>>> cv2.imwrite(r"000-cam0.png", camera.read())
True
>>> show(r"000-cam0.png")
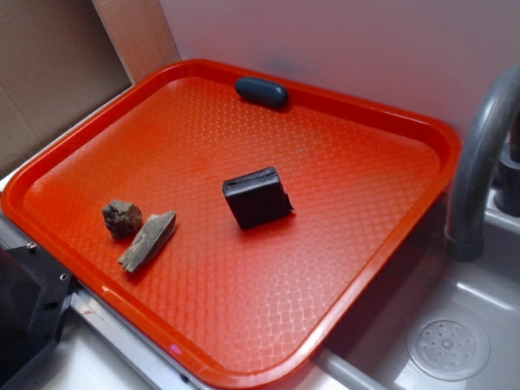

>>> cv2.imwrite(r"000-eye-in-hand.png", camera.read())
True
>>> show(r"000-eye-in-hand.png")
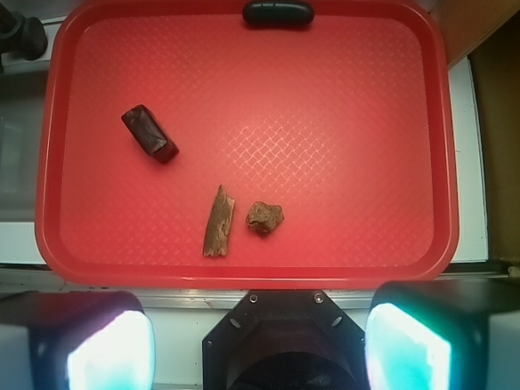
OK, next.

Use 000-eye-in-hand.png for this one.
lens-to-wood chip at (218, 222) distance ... 29.2 cm
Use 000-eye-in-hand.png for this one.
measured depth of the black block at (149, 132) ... 27.7 cm
